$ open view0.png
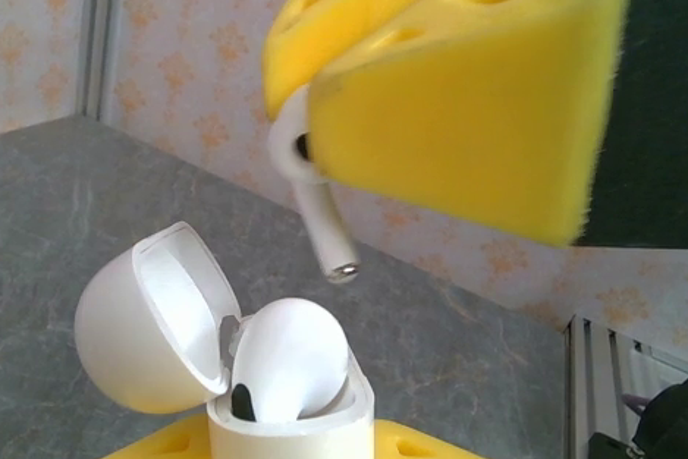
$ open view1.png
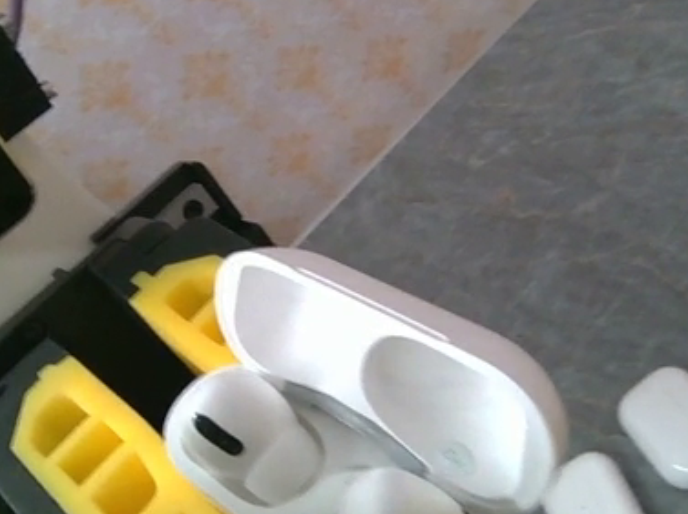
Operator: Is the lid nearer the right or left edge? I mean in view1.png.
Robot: Right.
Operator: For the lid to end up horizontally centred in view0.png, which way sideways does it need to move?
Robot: Right.
